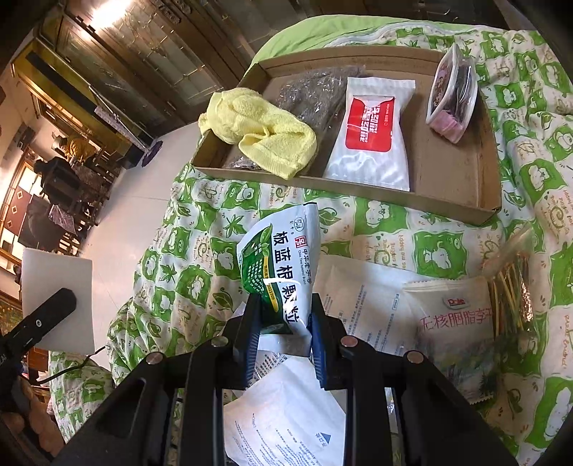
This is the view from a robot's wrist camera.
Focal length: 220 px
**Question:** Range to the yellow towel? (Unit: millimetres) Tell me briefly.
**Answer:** Its depth is about 182 millimetres.

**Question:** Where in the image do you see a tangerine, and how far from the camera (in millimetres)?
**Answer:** This photo doesn't show any tangerine.

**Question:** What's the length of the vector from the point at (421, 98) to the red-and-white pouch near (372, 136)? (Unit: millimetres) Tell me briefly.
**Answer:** ~106 millimetres

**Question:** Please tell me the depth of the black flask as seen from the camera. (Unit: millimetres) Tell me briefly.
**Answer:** This photo doesn't show any black flask.

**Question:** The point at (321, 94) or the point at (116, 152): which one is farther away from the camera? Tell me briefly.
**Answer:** The more distant is the point at (116, 152).

